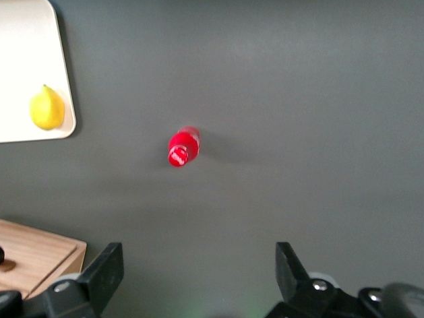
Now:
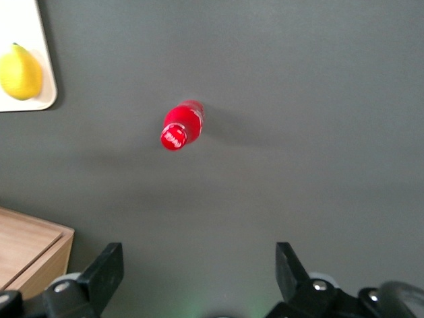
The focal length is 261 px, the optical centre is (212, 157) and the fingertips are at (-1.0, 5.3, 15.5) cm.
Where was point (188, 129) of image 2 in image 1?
[189, 149]
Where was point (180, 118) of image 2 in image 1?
[182, 141]
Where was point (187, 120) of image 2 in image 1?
[188, 142]
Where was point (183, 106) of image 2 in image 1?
[184, 132]
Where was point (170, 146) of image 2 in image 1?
[176, 164]
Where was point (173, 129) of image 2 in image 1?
[177, 150]
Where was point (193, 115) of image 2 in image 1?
[191, 139]
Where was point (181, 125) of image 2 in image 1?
[183, 147]
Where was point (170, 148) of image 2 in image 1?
[176, 165]
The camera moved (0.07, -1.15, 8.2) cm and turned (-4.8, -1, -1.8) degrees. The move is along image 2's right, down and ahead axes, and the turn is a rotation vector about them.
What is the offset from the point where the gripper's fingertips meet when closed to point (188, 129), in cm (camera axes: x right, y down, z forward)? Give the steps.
Match in image 1: (189, 149)
Lens distortion: small
With the camera's turn undone = (189, 149) rotated by (4.8, 1, 1.8) degrees = (194, 126)
Shift in x = 194 - 188 = 6 px, too small to triangulate
Depth by eye: about 30.1 cm
Right of the camera = (x - centre x) * depth / focal length = (188 - 212) * 30.1 / 261 = -2.8 cm
Down from the camera = (y - centre y) * depth / focal length = (129 - 157) * 30.1 / 261 = -3.2 cm
From the fingertips = (right, down, depth) - fingertips = (-2.8, -3.2, 30.1) - (-1.0, 5.3, 15.5) = (-1.8, -8.5, 14.6) cm
If I closed now, would that point be between the fingertips? no
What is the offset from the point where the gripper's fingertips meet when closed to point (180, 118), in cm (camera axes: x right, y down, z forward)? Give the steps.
Match in image 1: (182, 141)
Lens distortion: small
With the camera's turn undone = (182, 141) rotated by (4.8, 1, 1.8) degrees = (187, 118)
Shift in x = 187 - 180 = 7 px, too small to triangulate
Depth by eye: about 30.8 cm
Right of the camera = (x - centre x) * depth / focal length = (180 - 212) * 30.8 / 261 = -3.8 cm
Down from the camera = (y - centre y) * depth / focal length = (118 - 157) * 30.8 / 261 = -4.6 cm
From the fingertips = (right, down, depth) - fingertips = (-3.8, -4.6, 30.8) - (-1.0, 5.3, 15.5) = (-2.8, -9.9, 15.3) cm
If I closed now, would that point be between the fingertips? no
